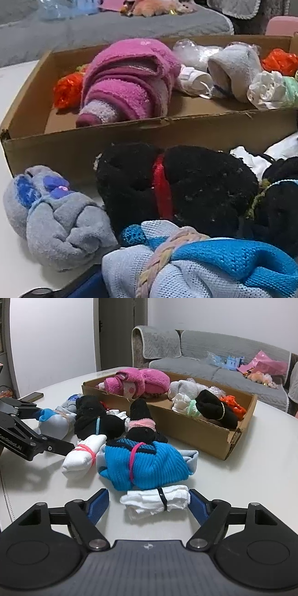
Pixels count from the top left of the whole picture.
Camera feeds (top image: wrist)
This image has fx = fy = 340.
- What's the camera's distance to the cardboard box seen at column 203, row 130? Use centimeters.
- 20.7 cm or so.
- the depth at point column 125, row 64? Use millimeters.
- Estimated at 228 mm.
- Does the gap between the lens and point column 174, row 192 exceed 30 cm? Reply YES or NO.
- NO
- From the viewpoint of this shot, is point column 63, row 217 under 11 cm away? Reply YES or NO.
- NO
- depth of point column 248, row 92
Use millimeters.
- The depth is 282 mm.
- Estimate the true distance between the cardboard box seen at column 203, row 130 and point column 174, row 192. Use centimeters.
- 6.7 cm or so.
